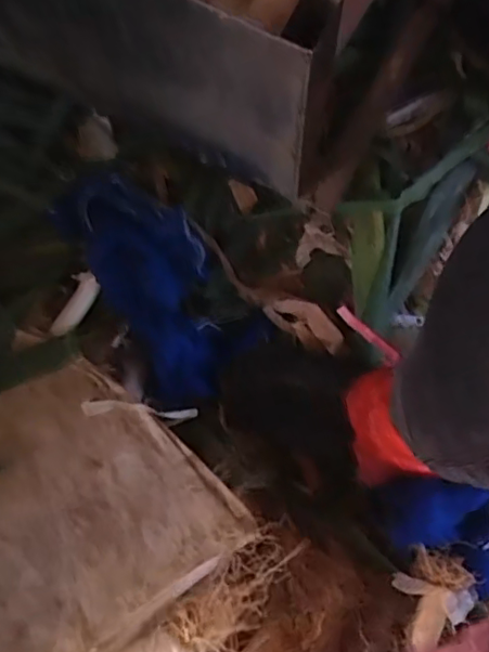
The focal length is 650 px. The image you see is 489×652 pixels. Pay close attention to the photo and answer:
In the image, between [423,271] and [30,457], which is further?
[423,271]

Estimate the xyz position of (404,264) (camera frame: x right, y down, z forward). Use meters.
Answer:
(0.169, -0.065, 0.673)

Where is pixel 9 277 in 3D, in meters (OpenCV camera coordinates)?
(-0.244, -0.051, 0.690)

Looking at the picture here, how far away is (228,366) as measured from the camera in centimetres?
65.1

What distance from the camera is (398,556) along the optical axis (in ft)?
1.85

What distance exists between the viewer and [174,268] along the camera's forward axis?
2.125ft

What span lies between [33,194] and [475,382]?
50.3 centimetres

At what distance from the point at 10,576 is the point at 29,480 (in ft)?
0.25

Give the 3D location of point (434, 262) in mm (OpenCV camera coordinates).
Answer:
(205, -69, 692)

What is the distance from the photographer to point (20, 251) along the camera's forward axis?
0.69 meters

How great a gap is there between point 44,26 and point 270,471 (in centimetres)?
41.5

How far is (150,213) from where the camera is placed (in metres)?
0.65

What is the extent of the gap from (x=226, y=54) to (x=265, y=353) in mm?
357

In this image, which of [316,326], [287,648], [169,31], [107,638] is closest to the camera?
[169,31]

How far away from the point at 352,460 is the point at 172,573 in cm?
24.0

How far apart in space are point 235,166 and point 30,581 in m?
0.37

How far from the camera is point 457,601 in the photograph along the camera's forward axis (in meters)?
0.54

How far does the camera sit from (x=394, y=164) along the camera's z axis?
27.40 inches

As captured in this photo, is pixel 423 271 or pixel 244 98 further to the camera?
pixel 423 271

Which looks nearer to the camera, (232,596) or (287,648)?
(232,596)

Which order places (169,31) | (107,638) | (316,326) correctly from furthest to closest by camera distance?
1. (316,326)
2. (107,638)
3. (169,31)

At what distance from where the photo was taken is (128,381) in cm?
64.8

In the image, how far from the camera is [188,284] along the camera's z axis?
0.65 m
